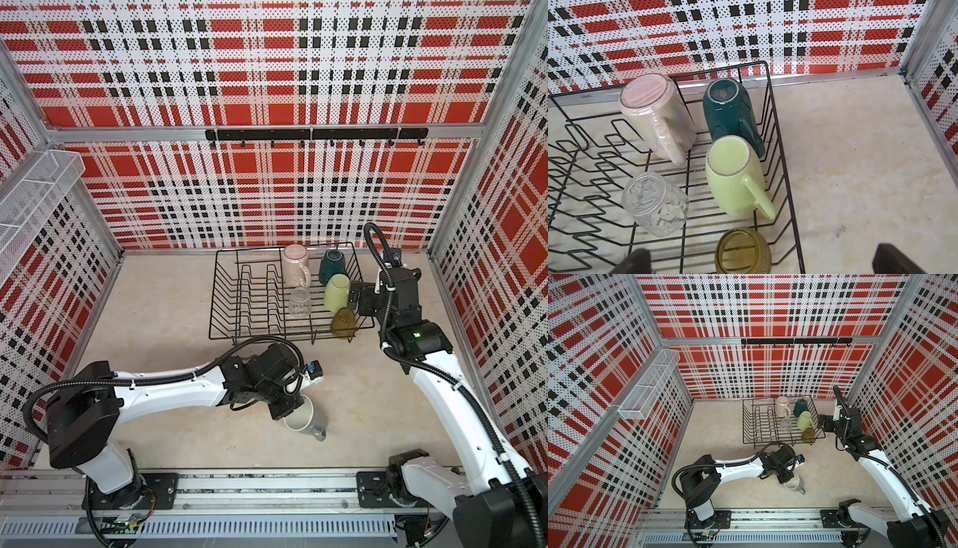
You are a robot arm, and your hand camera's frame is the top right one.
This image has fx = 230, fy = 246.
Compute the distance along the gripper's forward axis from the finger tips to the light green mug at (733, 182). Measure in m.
0.169
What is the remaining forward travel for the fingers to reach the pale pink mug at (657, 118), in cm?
25.3
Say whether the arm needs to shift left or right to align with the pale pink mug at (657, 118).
left
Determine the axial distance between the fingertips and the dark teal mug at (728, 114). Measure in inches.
10.0
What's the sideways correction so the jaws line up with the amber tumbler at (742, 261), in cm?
left by 2.2
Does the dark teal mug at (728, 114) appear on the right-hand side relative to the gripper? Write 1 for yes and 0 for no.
0
